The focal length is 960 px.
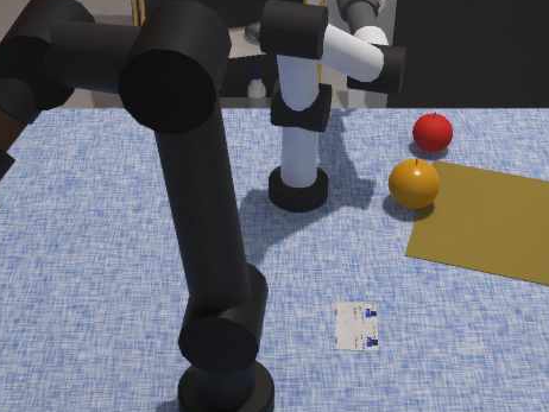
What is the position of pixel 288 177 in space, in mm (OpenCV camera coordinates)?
(20, -42, 1415)

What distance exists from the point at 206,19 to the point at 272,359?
1.634 feet

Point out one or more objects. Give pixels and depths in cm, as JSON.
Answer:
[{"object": "card", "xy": [355, 327], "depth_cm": 124.3}]

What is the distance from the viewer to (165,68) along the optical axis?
0.809 meters

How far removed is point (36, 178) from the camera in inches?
58.56

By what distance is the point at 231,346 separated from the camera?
1.007m

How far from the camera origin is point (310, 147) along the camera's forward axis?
138.2 centimetres

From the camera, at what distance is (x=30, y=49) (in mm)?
933

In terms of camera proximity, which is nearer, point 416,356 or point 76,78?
point 76,78

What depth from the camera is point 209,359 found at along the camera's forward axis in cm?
102.2

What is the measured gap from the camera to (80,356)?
1.196 m

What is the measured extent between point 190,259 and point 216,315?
0.068 metres

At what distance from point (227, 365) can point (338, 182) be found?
531mm

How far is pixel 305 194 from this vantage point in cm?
141.0

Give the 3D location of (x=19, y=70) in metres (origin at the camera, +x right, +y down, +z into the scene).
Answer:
(-0.252, -0.134, 0.949)

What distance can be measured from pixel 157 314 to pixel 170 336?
4.5cm
